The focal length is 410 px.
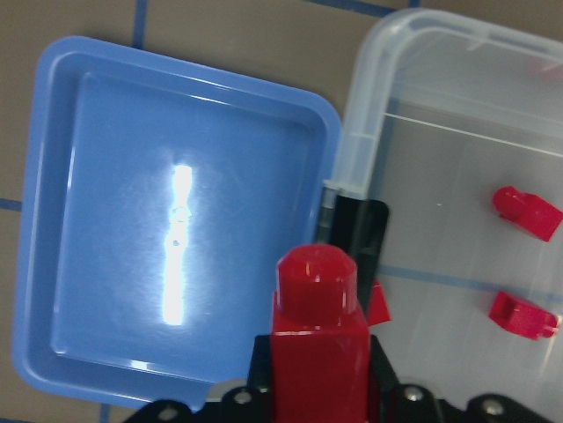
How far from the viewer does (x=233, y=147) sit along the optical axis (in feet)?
1.277

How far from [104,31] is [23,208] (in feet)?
0.578

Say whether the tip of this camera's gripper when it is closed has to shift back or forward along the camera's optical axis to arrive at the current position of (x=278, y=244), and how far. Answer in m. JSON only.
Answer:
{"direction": "forward", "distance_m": 0.248}

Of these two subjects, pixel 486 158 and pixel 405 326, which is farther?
pixel 405 326

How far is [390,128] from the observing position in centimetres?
39.0

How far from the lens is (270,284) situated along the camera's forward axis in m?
0.415

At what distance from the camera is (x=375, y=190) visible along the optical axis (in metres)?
0.401

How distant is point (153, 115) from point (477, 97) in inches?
11.96

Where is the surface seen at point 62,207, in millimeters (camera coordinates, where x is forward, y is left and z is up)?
(390, 212, 5)

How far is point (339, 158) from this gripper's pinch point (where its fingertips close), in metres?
0.116

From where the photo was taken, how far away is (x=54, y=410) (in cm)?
43.3

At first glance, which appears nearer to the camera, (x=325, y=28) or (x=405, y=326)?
(x=325, y=28)

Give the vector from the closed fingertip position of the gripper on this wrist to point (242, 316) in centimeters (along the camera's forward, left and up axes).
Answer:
(26.0, 5.5, -4.9)

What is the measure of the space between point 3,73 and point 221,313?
0.303m

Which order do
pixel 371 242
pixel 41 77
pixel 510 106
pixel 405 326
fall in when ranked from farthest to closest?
pixel 405 326
pixel 510 106
pixel 41 77
pixel 371 242

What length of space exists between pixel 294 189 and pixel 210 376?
216 mm

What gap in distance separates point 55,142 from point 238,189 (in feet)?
0.560

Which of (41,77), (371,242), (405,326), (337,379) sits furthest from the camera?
(405,326)

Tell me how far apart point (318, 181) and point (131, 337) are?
25.0 cm

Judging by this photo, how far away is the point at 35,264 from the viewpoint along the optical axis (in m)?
0.382

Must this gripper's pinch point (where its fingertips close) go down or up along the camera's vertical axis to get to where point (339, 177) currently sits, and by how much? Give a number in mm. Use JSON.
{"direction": "up", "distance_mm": 78}

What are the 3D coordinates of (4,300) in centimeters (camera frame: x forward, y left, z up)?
(40.9, 28.1, -8.7)

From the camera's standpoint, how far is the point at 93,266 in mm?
405

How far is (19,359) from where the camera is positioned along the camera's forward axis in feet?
1.286

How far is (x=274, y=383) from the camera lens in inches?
5.07

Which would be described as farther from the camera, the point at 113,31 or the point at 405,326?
the point at 405,326

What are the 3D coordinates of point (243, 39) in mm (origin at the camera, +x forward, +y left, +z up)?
(374, 37, 159)
